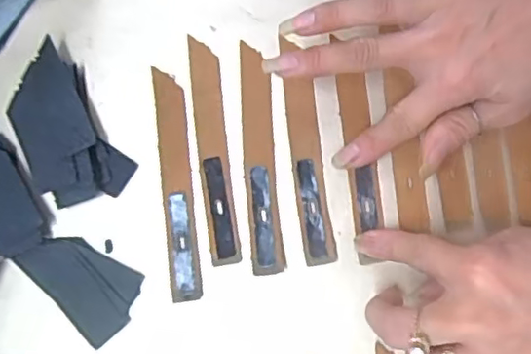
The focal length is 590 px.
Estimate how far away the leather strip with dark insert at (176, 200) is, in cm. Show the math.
Edge pixels: (166, 74), (188, 301)
True size ≈ 12.5 cm
Size in the image = sqrt((188 - 166)^2 + (301 - 74)^2) = 228 px
Distance from the camera = focal length * true size / size in the image = 590 * 12.5 / 228 = 32.3 cm
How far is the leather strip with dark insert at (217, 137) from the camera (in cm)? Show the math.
Edge pixels: (200, 42), (226, 265)
True size ≈ 12.4 cm
Size in the image = sqrt((226 - 200)^2 + (265 - 42)^2) = 225 px
Distance from the camera = focal length * true size / size in the image = 590 * 12.4 / 225 = 32.5 cm
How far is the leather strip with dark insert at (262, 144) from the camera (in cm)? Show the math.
Edge pixels: (249, 47), (270, 275)
True size ≈ 12.6 cm
Size in the image = sqrt((270 - 249)^2 + (275 - 47)^2) = 229 px
Distance from the camera = focal length * true size / size in the image = 590 * 12.6 / 229 = 32.5 cm
